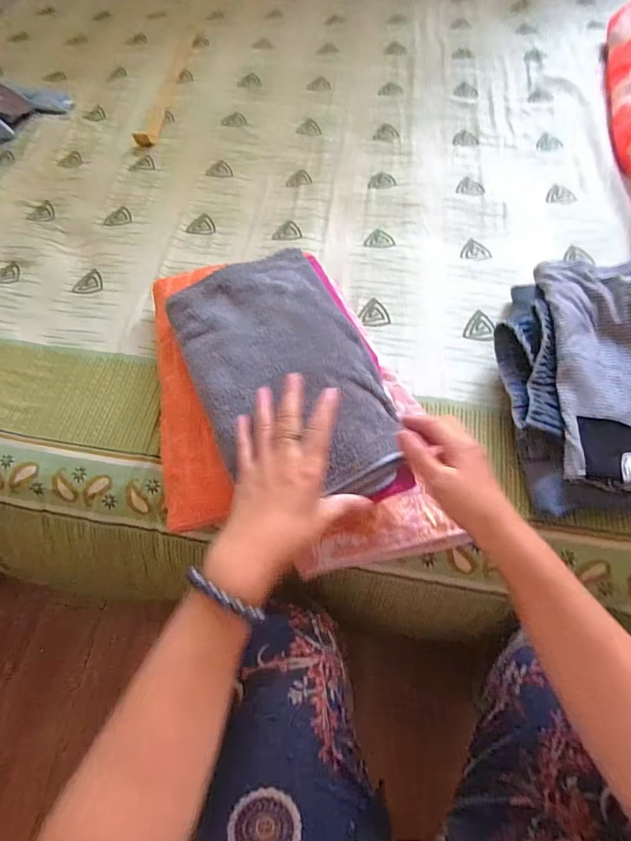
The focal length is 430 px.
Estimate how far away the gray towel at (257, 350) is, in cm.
46.0
